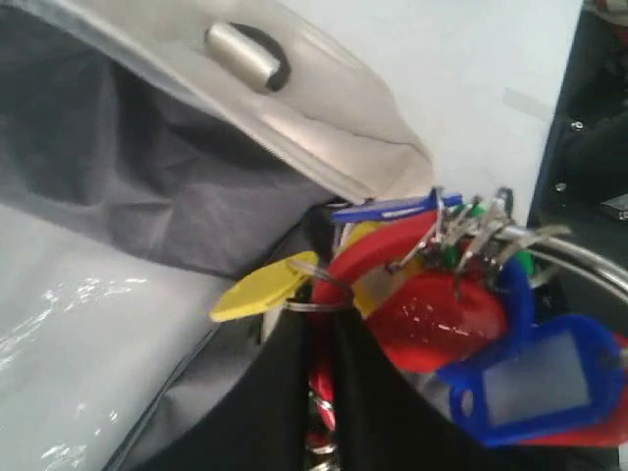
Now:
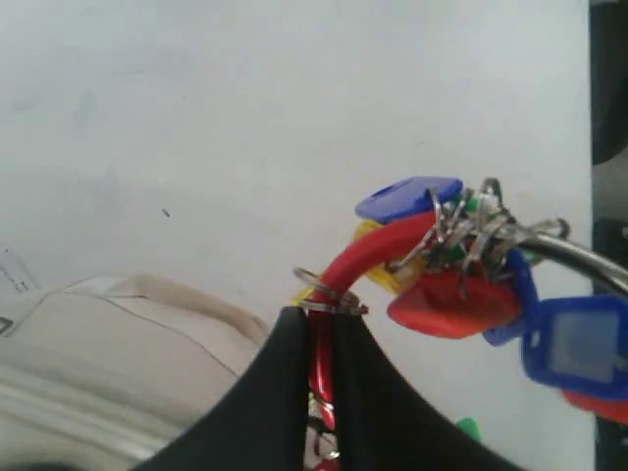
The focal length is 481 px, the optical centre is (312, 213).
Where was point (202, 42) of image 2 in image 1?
out of view
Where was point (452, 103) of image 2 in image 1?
[470, 15]
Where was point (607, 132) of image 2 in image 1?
[574, 66]
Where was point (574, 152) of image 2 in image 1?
[549, 70]
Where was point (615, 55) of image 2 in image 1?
[591, 18]
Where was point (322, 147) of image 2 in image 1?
[369, 18]
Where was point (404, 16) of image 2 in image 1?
out of view
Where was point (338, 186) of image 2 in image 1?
[376, 47]
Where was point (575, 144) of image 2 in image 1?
[550, 65]
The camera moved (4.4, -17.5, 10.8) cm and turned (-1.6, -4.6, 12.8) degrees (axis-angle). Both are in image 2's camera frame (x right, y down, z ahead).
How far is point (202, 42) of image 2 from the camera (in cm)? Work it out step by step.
In image 1: out of view, so can't triangulate
Estimated depth: about 41.0 cm
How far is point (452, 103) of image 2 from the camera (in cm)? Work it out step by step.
In image 1: (470, 15)
Lens distortion: small
Without the rotation = (470, 15) rotated by (1.6, 4.6, -12.8) degrees = (464, -42)
Parallax in y = -42 - 103 = -145 px
Pixels from centre = -42 - 213 = -255 px
Depth = (focal length * move down - pixels from centre * move ahead) / parallax = (481 * (-17.5) - (-255) * 10.8) / (-145) = (-8417.5 - (-2754)) / (-145) = -5663.5 / (-145) = 39.1 cm
